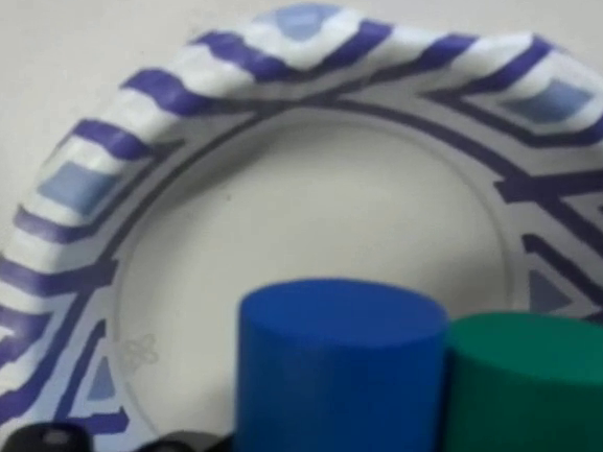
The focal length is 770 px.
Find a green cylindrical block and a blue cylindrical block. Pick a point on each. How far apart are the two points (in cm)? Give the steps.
Green cylindrical block: pixel (549, 372), depth ≈ 11.2 cm
Blue cylindrical block: pixel (340, 351), depth ≈ 10.8 cm
Gap in the image plane ≈ 3.1 cm
Depth gap = 11.2 - 10.8 = 0.4 cm
Straight-line distance = sqrt(gap in the image plane^2 + depth gap^2) = sqrt(3.1^2 + 0.4^2) = 3.1 cm
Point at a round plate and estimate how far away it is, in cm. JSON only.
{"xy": [372, 150], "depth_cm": 17.3}
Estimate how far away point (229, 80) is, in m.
0.127
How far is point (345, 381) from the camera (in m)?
0.109
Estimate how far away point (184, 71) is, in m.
0.127
